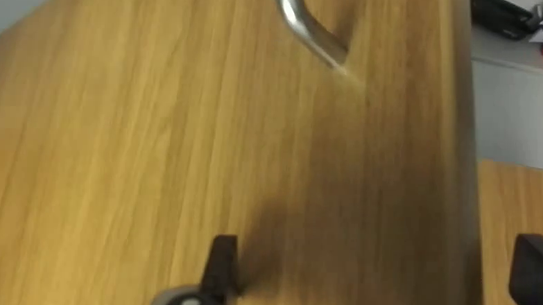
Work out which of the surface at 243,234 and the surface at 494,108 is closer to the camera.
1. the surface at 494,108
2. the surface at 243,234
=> 2.
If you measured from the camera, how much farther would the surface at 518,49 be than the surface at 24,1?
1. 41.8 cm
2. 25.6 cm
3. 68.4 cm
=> 2.
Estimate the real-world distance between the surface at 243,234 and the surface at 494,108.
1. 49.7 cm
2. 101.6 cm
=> 2.
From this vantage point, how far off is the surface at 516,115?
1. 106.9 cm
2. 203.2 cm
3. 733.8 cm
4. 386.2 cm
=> 1.
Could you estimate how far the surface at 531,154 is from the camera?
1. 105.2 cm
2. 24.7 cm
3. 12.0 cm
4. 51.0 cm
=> 1.
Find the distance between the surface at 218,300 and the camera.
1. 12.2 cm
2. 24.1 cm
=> 1.
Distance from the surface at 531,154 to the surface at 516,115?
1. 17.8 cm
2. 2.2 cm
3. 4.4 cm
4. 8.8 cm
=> 4.
